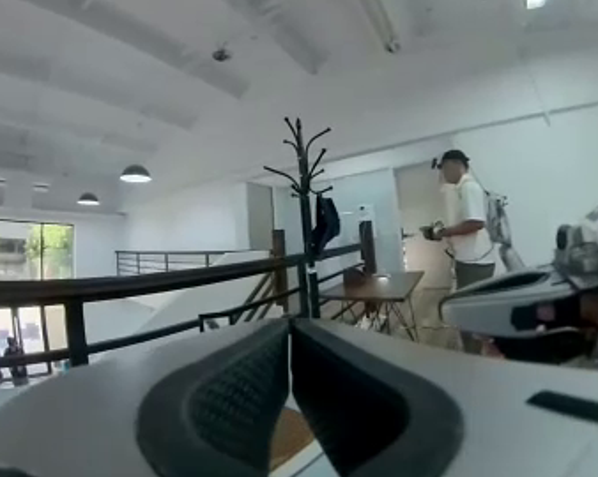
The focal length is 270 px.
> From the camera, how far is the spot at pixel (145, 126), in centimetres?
about 417.8 cm
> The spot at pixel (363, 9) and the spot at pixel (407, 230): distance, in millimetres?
about 3584 mm
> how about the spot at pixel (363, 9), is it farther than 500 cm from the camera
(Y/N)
N
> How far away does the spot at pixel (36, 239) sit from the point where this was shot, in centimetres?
about 438.6 cm
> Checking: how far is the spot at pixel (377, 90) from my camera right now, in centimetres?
about 297.1 cm
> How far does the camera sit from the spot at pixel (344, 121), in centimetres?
about 324.0 cm
